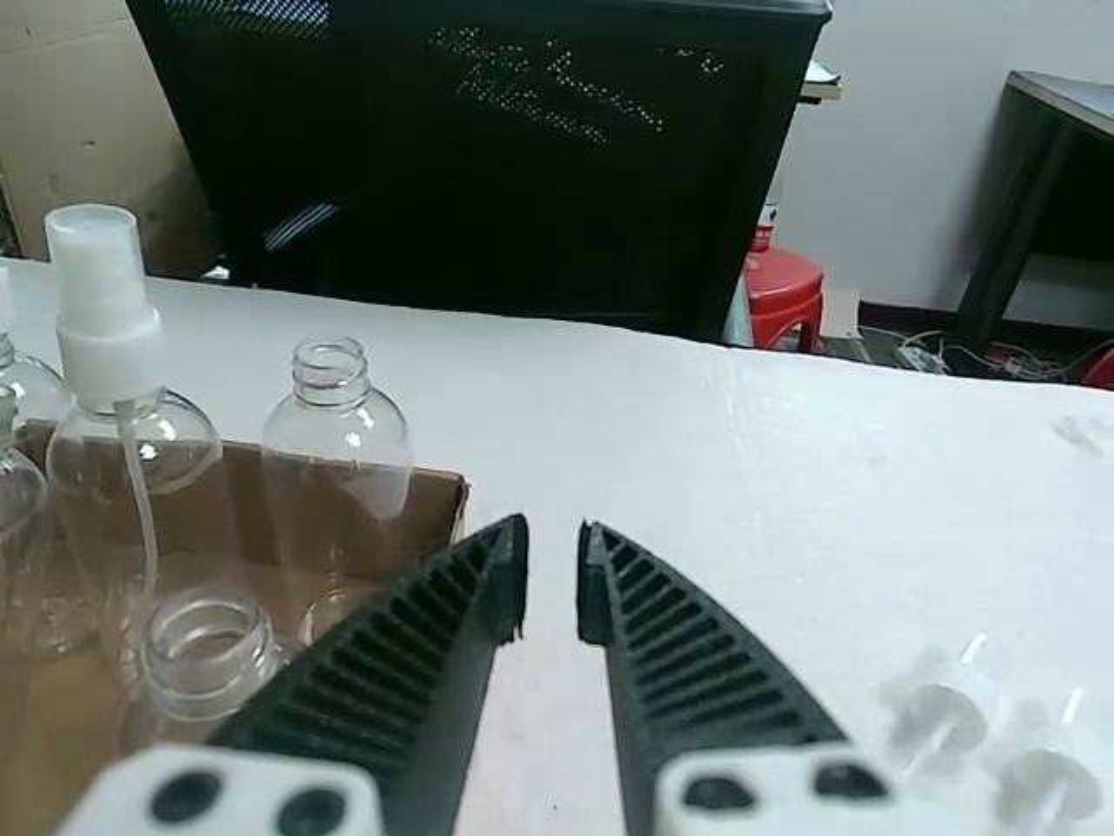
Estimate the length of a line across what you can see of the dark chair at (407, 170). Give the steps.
Actual span ≈ 45.2 cm
Opposite edges: (197, 170), (773, 170)
Span in pixels = 773 − 197 = 576 px
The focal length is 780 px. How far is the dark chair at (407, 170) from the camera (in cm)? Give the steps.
Distance = focal length × actual span / span in pixels = 780 × 45.2 / 576 = 61.2 cm
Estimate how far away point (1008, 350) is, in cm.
235.1
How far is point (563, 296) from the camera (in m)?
0.669
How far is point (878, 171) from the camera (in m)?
2.188
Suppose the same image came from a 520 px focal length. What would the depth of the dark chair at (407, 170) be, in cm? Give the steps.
Distance = focal length × actual span / span in pixels = 520 × 45.2 / 576 = 40.8 cm
